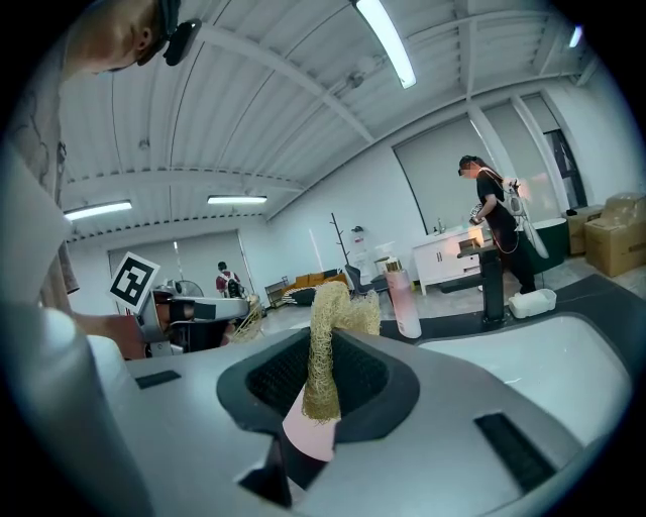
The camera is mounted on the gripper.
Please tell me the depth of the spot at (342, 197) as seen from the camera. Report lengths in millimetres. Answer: About 3073 mm from the camera.
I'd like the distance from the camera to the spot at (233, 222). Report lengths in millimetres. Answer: 3962 mm.
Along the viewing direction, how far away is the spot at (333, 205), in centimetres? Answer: The spot at (333, 205) sits about 323.5 cm away.
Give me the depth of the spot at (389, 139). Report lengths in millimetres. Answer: About 2306 mm from the camera.
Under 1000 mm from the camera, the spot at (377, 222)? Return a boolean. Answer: false
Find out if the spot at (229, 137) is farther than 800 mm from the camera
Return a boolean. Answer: true
